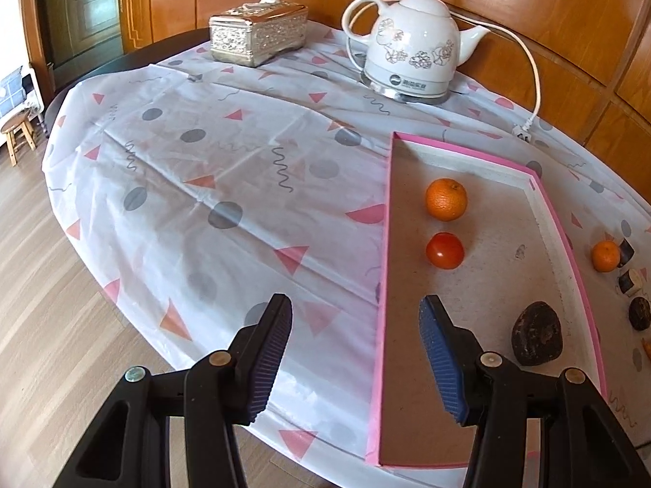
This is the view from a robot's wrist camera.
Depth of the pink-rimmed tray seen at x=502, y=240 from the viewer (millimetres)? 260
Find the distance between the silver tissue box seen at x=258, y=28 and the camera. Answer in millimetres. 396
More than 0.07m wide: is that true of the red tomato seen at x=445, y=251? no
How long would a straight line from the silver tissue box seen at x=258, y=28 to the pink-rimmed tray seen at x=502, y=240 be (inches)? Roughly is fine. 18
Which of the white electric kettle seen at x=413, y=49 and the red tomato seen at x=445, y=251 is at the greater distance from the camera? white electric kettle
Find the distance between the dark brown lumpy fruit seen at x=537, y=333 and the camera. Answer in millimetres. 171
